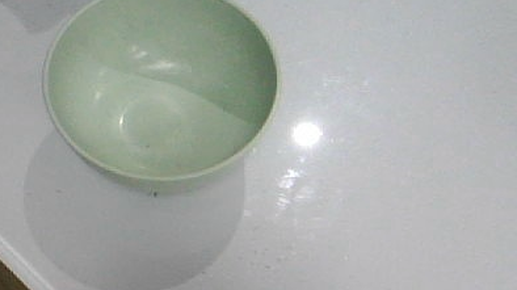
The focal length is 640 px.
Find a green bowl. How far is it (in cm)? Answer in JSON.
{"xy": [162, 72], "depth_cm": 43.5}
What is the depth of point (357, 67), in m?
0.444
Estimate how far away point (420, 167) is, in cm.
41.4
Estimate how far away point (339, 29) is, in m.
0.457
